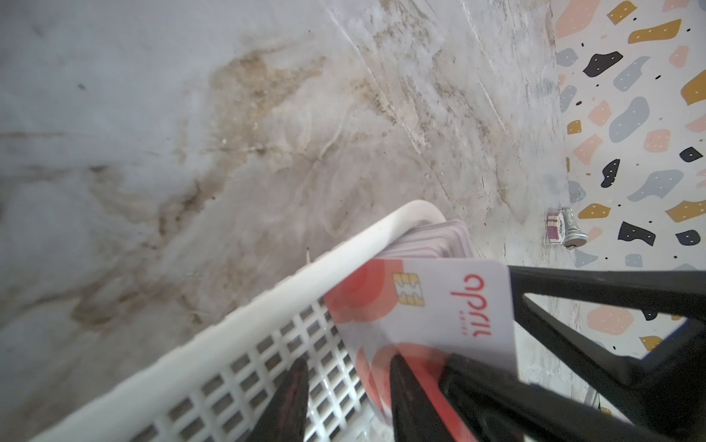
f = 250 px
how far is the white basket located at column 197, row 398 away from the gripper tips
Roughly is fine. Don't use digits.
two inches

